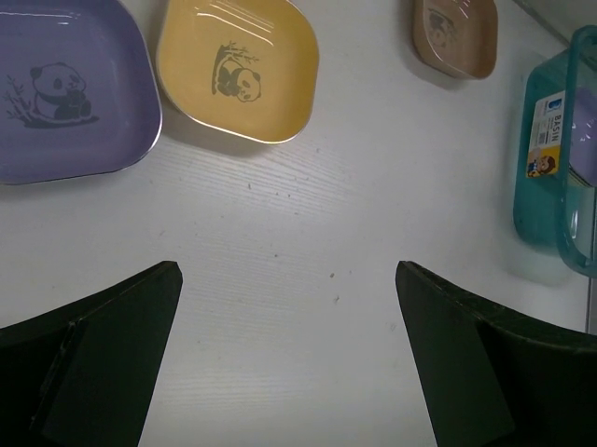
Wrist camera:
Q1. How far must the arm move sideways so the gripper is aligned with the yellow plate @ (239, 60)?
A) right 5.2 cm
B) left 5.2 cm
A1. B

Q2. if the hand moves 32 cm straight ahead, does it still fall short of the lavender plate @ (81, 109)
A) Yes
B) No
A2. B

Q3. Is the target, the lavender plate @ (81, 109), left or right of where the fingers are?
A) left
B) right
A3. A

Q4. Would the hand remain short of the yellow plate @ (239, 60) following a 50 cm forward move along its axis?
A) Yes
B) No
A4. B

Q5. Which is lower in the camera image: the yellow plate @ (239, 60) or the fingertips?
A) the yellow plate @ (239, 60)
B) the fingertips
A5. B

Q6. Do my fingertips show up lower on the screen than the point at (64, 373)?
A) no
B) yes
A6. A

